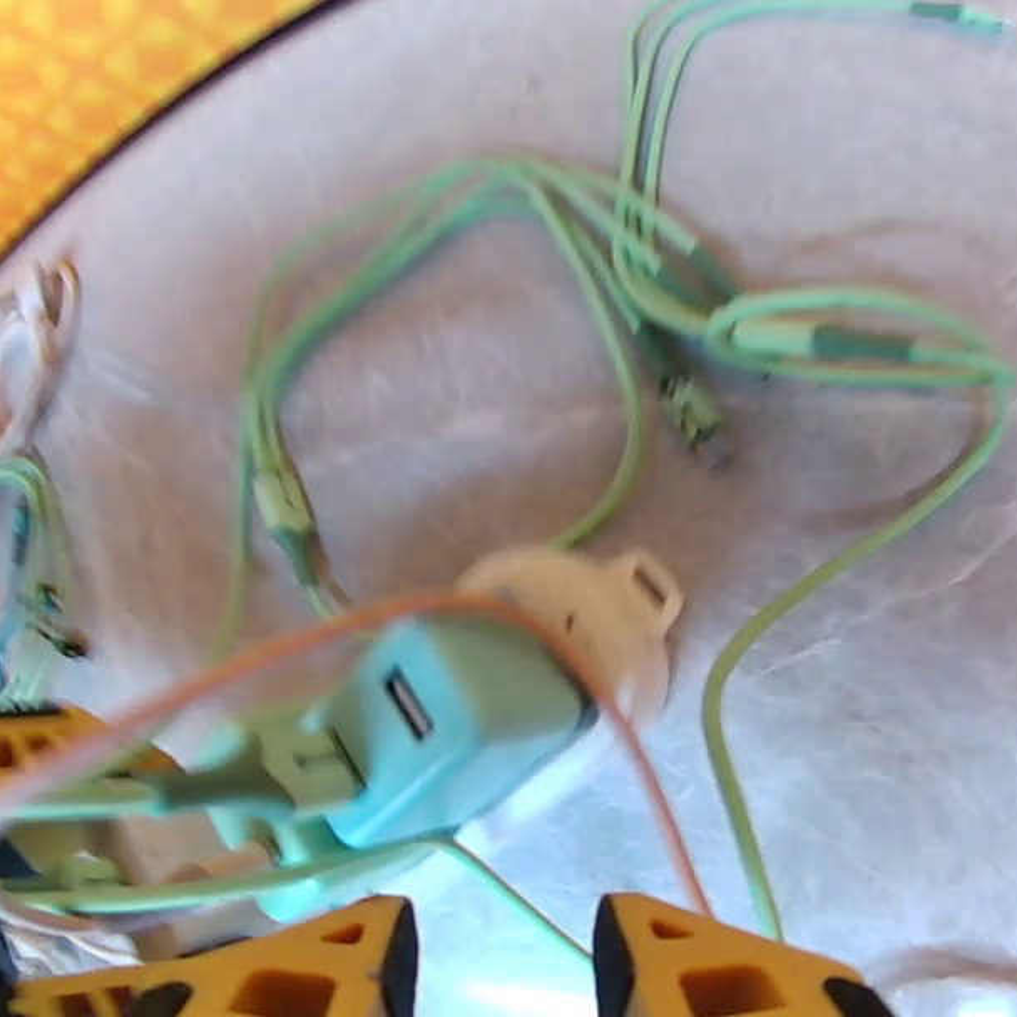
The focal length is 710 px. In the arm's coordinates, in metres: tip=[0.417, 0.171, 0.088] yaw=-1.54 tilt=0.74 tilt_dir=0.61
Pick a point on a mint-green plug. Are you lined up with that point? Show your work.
Mint-green plug: at (455, 721)
Going straight down, the gripper lands at: (666, 784)
Gap right in the picture ≈ -0.013 m
Gap up in the picture ≈ 0.025 m
Picture right, in the arm's axes = (cos(yaw), sin(yaw)) = (cos(-1.54), sin(-1.54)) = (0.031, -1.000)
Picture up, in the arm's axes = (-sin(yaw), cos(yaw)) = (1.000, 0.031)
Move = gap right · picture right + gap up · picture up = -0.013 · (0.031, -1.000) + 0.025 · (1.000, 0.031) = (0.025, 0.014) m
Goal = tip + move = (0.417, 0.171) + (0.025, 0.014) = (0.442, 0.185) m
Length of the move = √(0.025² + 0.014²) = 0.029 m
Lined up (within 0.02 m)? 0.029 ≥ 0.02, so no
